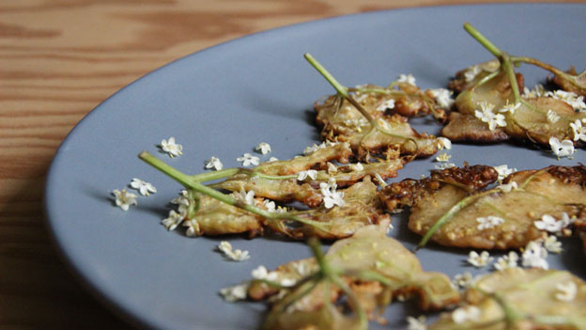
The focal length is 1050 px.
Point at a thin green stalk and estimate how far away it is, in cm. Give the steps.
Pixel: (483, 39)
Opposite edges: (464, 23), (501, 55)
Size in pixels = √((501 − 464)² + (55 − 23)²) = 49 px
Real size ≈ 2.2 cm
Depth = focal length × real size ÷ size in pixels = 1050 × 2.2 ÷ 49 = 47.1 cm
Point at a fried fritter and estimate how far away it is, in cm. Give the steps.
Pixel: (492, 203)
Opposite edges: (387, 205), (584, 197)
Size in pixels = √((584 − 387)² + (205 − 197)²) = 197 px
Real size ≈ 7.6 cm
Depth = focal length × real size ÷ size in pixels = 1050 × 7.6 ÷ 197 = 40.5 cm
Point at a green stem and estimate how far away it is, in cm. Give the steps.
Pixel: (451, 215)
Opposite edges: (415, 249), (495, 189)
Size in pixels = √((495 − 415)² + (249 − 189)²) = 100 px
Real size ≈ 3.8 cm
Depth = focal length × real size ÷ size in pixels = 1050 × 3.8 ÷ 100 = 39.9 cm
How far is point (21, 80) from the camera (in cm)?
58.8
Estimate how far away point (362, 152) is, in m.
0.460
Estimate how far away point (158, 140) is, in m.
0.460
